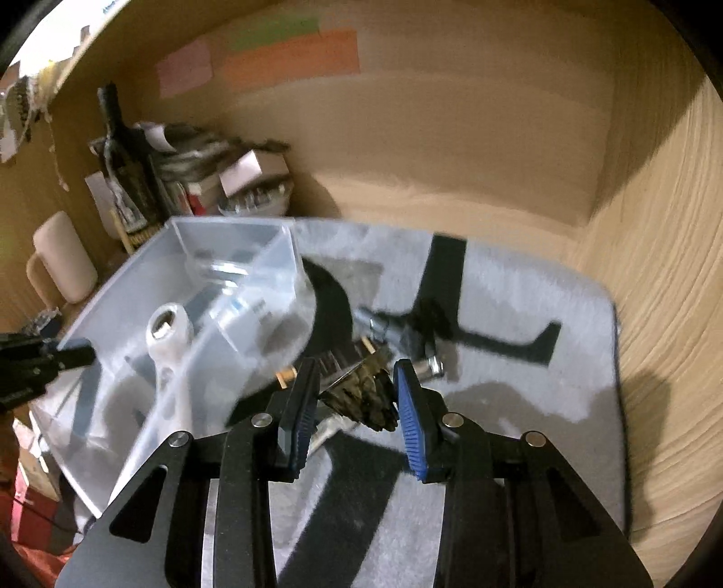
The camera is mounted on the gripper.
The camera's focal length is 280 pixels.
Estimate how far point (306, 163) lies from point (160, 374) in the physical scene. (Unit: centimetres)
33.2
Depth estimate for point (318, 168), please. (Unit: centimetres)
36.9
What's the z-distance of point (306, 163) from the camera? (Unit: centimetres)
36.9
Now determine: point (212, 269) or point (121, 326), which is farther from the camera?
point (212, 269)
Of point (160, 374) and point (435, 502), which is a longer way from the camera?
point (160, 374)
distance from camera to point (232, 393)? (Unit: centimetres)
19.6
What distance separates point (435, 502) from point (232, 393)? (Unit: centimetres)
16.7
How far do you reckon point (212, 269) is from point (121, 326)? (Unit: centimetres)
12.6
